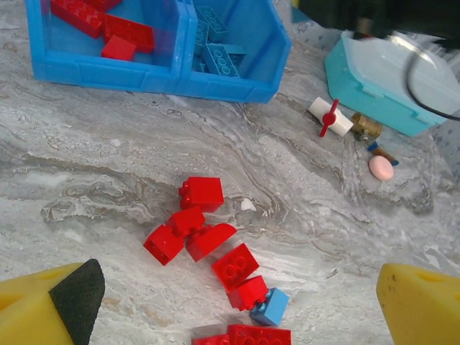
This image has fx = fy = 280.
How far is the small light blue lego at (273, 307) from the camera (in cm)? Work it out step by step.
Real span ≈ 4.0 cm
Edge pixels: (260, 324), (284, 293)
Apparent span = √((284 - 260)² + (324 - 293)²) = 39 px
Distance = focal length × real span / apparent span = 280 × 4.0 / 39 = 28.7 cm
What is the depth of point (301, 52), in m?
0.628
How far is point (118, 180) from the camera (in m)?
0.311
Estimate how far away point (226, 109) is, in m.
0.438
